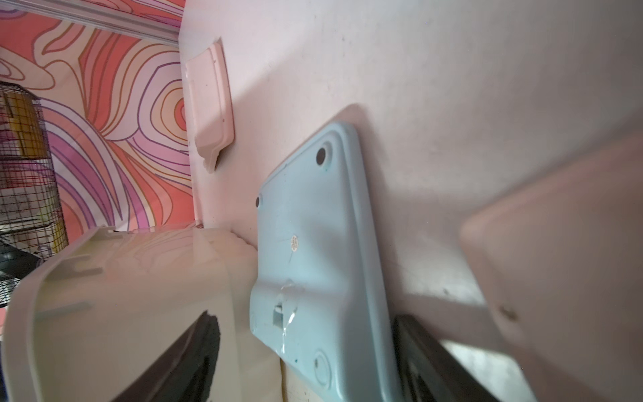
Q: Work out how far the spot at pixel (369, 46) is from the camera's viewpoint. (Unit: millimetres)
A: 100mm.
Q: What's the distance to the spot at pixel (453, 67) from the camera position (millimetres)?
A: 74mm.
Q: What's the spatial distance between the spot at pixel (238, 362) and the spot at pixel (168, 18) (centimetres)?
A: 71.7cm.
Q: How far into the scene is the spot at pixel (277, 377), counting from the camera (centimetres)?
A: 19.6cm.
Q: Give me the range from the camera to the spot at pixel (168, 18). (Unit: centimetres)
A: 55.2cm.
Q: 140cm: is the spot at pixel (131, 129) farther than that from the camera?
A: No.
